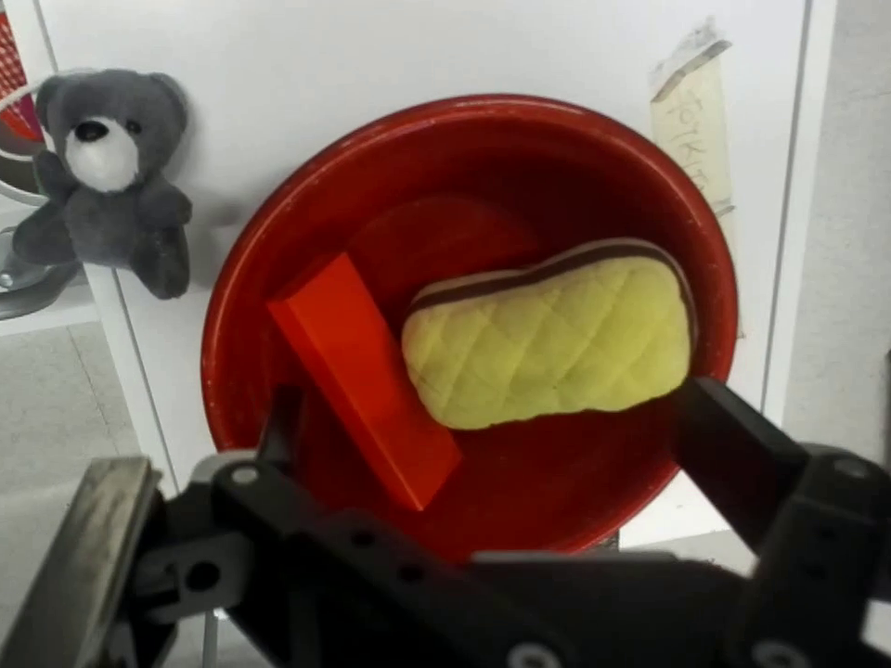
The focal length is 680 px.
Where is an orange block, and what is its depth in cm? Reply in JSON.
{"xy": [326, 312], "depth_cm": 21.4}
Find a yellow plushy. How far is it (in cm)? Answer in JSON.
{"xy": [557, 337], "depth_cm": 19.5}
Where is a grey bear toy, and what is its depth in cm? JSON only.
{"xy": [111, 112], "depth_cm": 18.6}
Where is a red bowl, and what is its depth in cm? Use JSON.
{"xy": [479, 182], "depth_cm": 22.5}
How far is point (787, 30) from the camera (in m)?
0.223
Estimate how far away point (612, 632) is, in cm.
8.3
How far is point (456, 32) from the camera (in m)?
0.216
